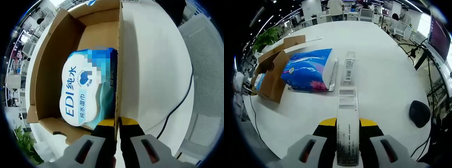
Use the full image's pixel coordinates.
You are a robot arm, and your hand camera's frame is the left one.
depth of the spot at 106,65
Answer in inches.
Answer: 3.6 inches
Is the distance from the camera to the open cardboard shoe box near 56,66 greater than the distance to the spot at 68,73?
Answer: yes
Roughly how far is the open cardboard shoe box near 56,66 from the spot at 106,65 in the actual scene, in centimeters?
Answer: 12.7 centimeters
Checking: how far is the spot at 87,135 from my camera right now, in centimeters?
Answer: 5.6 centimeters
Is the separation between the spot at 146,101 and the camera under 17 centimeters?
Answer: yes
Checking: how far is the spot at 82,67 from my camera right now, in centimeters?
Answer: 9.0 centimeters
